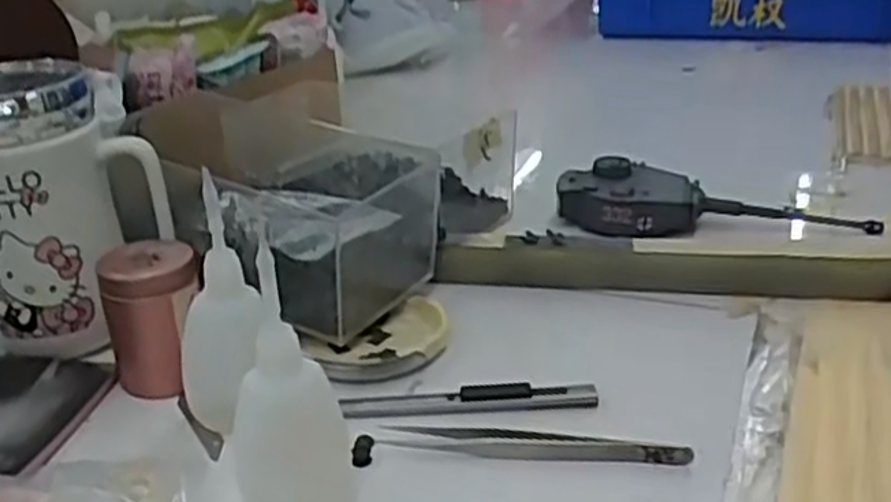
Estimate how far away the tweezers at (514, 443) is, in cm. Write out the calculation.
Opposite edges: (372, 436), (695, 457)
True size parallel to the image plane: about 13.5 cm
Apparent size = sqrt((695 - 372)^2 + (457 - 436)^2) = 324 px
Focal length: about 950 px
Distance from the camera = focal length * true size / apparent size = 950 * 13.5 / 324 = 39.6 cm
